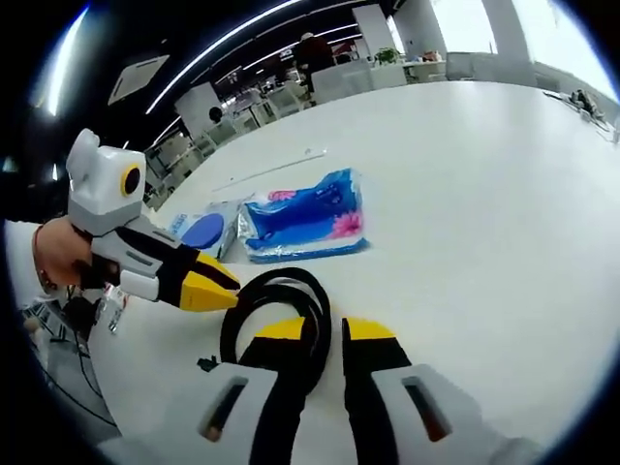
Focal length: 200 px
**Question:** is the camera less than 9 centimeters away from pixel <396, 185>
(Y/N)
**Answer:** N

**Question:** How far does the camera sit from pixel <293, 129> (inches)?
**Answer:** It's roughly 23.0 inches from the lens.

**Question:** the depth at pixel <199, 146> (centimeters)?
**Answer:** It's roughly 332.9 centimeters from the lens.

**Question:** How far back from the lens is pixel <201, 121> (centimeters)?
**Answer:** Approximately 423.5 centimeters.

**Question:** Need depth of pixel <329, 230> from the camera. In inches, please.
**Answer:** 7.6 inches, roughly.

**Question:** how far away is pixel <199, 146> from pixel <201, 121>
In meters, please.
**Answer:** Somewhere around 1.686 meters.

